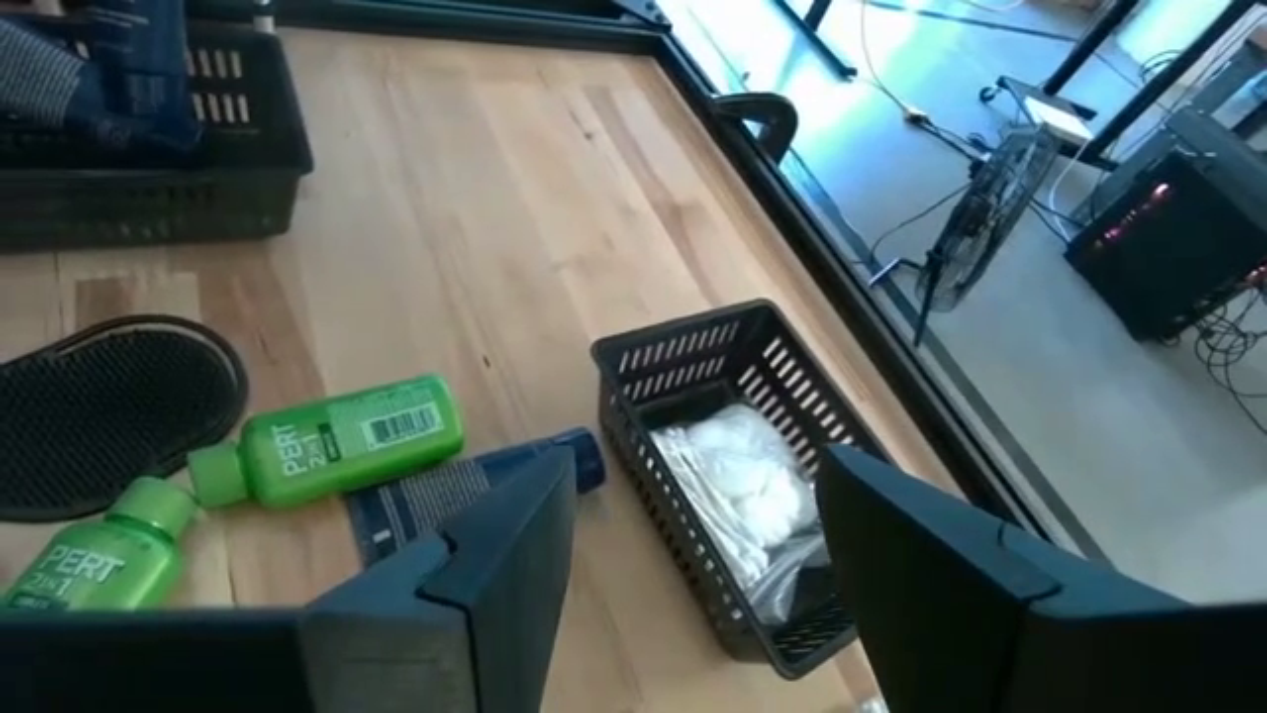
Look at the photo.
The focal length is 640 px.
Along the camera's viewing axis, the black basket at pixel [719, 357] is 34.4 centimetres out.
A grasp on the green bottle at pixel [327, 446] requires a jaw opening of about 3.6 centimetres.
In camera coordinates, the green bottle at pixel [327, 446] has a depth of 24.6 centimetres.
